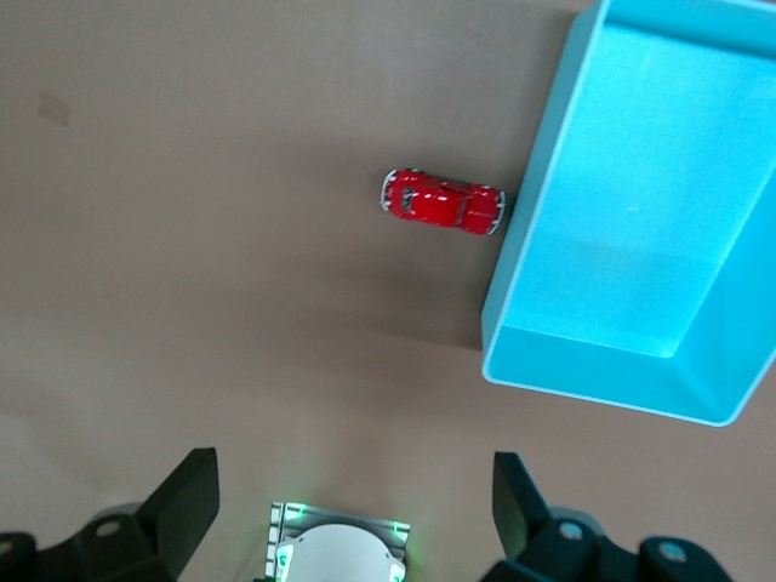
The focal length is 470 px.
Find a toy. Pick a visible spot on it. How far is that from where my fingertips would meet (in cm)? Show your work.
Where the fingertips would meet: pixel (360, 463), depth ~ 16.4 cm
Toy: pixel (443, 201), depth ~ 42.1 cm
Forward = object depth - fingertip depth = 42.1 - 16.4 = 25.7 cm
Right of the fingertips ~ 5.8 cm
Down from the fingertips ~ -14.1 cm
Total distance = sqrt(forward**2 + right**2 + down**2) = sqrt(25.7**2 + 5.8**2 + (-14.1)**2) = 29.9 cm
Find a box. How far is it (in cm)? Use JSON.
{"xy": [715, 329], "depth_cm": 46.3}
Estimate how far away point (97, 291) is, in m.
0.521
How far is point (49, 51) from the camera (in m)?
0.421
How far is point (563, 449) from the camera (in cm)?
57.8
